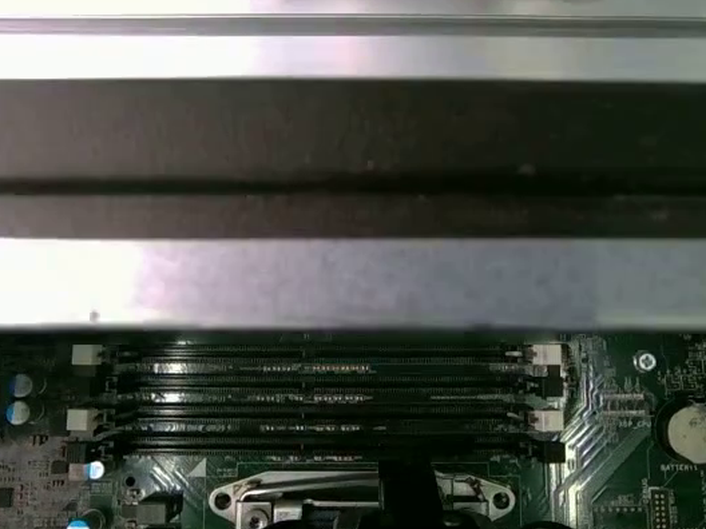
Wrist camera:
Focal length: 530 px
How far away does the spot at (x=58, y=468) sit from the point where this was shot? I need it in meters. 0.18 meters from the camera.
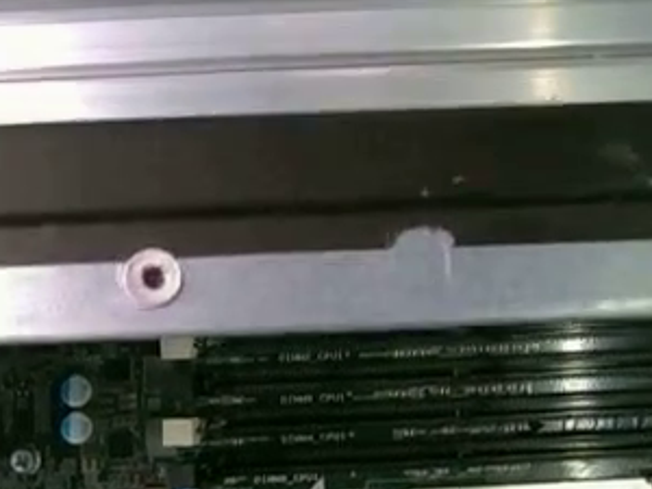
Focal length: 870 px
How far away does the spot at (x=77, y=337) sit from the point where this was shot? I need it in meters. 0.07 meters from the camera.
